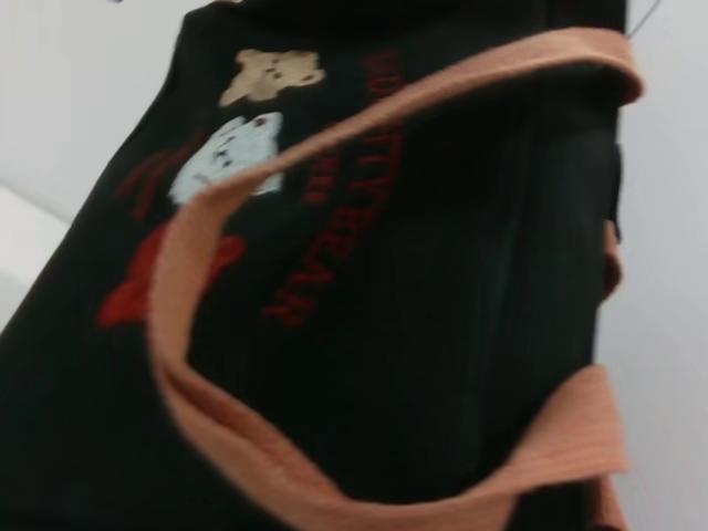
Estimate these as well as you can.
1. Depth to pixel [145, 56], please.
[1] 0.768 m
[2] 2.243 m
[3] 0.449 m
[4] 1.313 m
1
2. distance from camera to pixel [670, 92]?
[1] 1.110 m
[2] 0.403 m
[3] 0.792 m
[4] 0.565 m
4
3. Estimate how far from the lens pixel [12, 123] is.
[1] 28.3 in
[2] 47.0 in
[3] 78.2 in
1
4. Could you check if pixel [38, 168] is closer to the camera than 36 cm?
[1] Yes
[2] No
2
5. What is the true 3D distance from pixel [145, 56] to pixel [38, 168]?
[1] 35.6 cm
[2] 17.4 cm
2
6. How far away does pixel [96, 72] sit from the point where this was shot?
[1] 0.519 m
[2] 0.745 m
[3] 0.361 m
2
